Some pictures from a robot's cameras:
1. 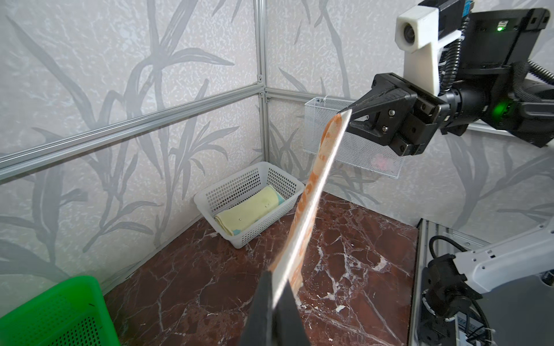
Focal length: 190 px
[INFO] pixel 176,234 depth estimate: 70.9cm
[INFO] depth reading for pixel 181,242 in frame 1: 67.2cm
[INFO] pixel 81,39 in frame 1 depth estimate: 40.0cm
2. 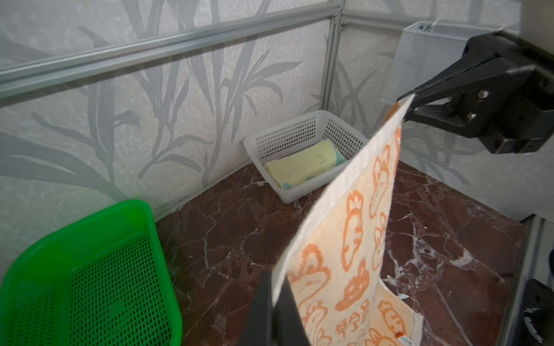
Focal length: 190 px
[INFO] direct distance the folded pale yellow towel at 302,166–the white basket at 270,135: 15.3cm
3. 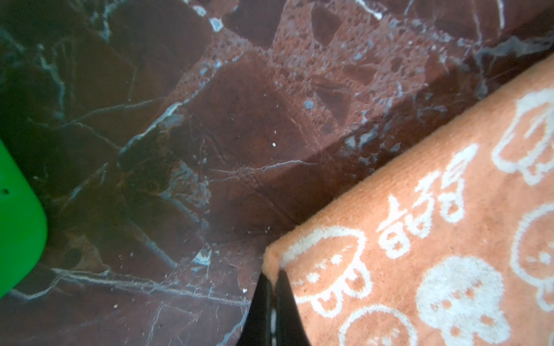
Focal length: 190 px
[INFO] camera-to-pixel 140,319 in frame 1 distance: 49.4cm
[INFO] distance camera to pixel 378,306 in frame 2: 40.1cm
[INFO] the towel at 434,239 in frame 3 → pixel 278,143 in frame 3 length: 10.3cm
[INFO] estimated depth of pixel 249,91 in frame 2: 61.5cm
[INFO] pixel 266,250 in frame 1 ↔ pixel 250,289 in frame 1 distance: 12.4cm
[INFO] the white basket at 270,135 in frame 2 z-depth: 67.9cm
